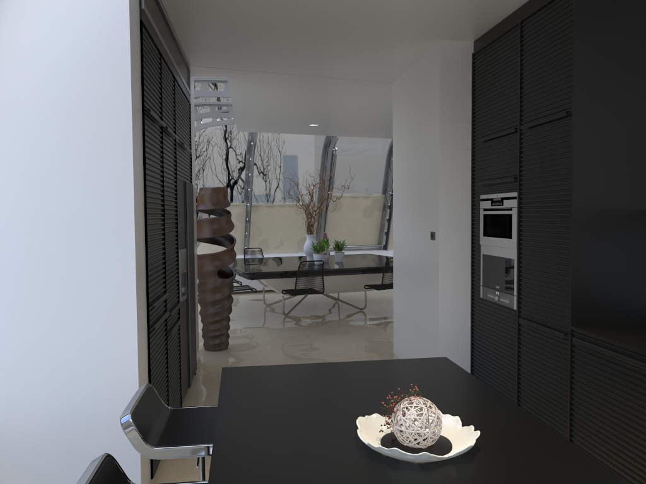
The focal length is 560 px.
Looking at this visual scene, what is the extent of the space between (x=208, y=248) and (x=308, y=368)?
8838mm

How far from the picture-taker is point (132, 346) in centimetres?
279

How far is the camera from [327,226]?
1168 cm

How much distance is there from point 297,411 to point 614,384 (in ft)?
6.16

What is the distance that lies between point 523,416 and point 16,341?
2.33 m

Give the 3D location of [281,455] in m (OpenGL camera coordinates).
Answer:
(-0.11, -0.58, -1.52)

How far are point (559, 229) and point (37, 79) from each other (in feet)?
9.64

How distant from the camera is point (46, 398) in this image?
276 centimetres

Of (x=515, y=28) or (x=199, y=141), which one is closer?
(x=515, y=28)

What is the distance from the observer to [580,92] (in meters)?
3.16

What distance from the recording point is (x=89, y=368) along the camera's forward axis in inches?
109

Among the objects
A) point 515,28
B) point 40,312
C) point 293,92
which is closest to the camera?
point 40,312

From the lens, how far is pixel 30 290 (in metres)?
2.72

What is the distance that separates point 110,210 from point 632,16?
3055 mm

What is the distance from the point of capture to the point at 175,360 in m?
4.07

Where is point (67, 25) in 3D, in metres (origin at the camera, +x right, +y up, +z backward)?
(-1.23, 1.04, -2.69)

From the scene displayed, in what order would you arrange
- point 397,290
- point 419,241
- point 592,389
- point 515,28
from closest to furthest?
point 592,389, point 515,28, point 419,241, point 397,290

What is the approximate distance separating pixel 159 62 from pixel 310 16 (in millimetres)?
1112

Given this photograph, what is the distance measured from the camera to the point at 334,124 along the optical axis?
8.62m

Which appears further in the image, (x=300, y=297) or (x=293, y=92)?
(x=300, y=297)

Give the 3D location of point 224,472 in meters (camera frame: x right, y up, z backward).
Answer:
(-0.25, -0.59, -1.42)

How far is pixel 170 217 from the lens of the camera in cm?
387

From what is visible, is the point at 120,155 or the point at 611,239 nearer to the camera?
the point at 120,155
